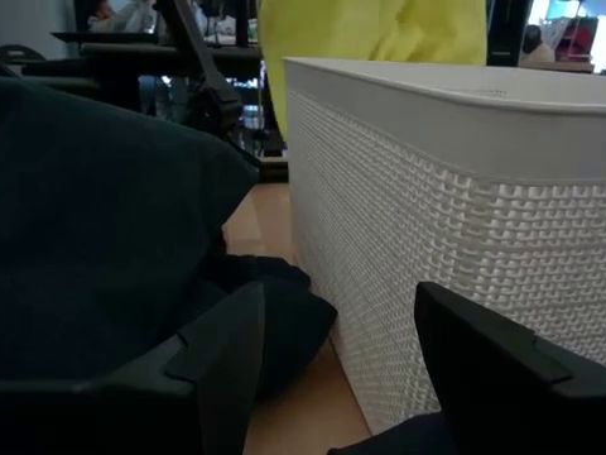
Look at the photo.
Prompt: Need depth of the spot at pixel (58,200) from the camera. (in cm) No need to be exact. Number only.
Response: 23

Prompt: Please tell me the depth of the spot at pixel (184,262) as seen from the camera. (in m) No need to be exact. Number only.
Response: 0.26

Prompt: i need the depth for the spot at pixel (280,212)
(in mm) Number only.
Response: 624

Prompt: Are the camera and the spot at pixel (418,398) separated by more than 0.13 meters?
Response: yes

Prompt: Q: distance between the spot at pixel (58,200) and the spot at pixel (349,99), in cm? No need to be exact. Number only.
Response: 17

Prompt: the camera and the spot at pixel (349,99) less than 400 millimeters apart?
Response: yes

